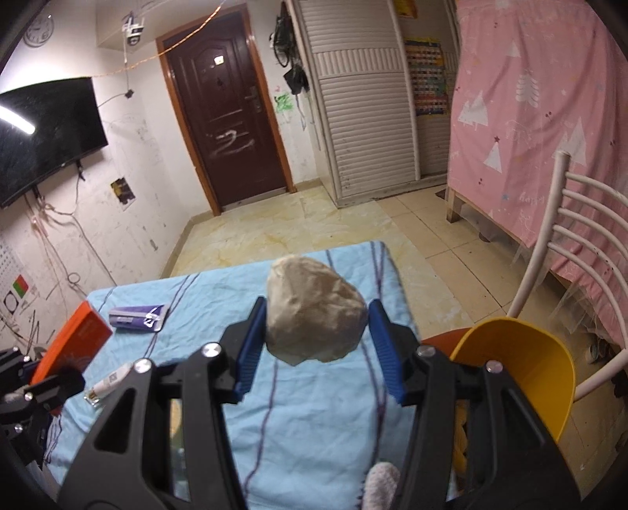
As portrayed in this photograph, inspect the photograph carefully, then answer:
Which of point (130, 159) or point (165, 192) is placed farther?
point (165, 192)

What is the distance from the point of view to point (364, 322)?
0.11 meters

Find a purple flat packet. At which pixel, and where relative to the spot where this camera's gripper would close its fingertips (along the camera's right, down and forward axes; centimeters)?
(137,315), offset (-24.0, 5.4, 11.6)

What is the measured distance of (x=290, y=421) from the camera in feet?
0.47

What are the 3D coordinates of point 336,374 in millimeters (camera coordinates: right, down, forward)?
(15, 99, 171)

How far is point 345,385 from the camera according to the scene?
0.529 feet

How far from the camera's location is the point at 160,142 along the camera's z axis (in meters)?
1.84

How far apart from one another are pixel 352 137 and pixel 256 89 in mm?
1061

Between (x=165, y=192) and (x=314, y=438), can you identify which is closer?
(x=314, y=438)

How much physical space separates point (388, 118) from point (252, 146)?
4.232 ft

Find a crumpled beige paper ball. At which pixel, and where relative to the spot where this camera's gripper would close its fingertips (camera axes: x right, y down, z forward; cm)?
[314,309], offset (-0.3, -0.9, -2.6)

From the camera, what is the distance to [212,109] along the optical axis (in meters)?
1.86

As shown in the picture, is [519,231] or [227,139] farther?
[227,139]

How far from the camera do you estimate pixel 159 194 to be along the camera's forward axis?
1.81 meters

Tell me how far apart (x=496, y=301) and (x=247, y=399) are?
1.23 metres

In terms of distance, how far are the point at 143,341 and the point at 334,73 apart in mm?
1757

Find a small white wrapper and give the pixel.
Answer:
[110, 382]

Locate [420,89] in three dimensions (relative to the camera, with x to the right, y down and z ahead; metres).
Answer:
(0.822, -1.266, 1.504)

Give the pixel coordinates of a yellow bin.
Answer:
(522, 368)

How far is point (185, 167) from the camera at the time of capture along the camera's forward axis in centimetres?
205.3

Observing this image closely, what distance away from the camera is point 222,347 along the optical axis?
0.08 m
